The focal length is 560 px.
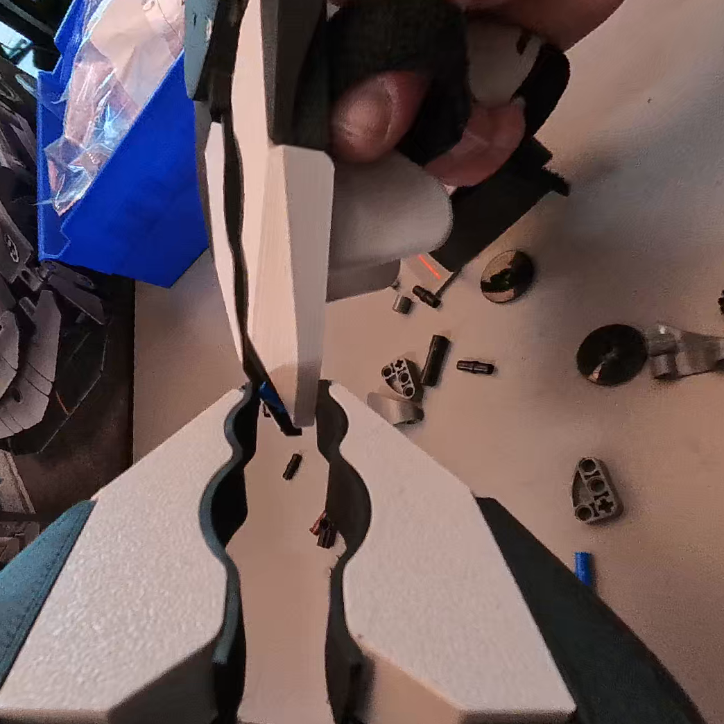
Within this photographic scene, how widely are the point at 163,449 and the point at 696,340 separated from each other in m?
0.193

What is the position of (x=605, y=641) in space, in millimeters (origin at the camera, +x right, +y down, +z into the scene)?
(30, 36, 70)

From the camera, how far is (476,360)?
265 mm

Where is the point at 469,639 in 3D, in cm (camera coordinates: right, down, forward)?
(1.3, 3.6, 6.8)

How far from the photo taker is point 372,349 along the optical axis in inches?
12.28

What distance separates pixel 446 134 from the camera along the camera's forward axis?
160 millimetres

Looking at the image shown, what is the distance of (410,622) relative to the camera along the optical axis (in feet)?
0.229

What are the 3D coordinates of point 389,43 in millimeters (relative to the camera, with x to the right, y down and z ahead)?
(4, -68, 140)

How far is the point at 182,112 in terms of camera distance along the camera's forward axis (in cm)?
33.9

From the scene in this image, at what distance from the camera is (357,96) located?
14.2 centimetres

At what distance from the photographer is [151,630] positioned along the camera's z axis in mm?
64

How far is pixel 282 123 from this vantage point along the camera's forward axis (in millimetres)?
132

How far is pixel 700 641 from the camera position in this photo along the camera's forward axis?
0.619 feet
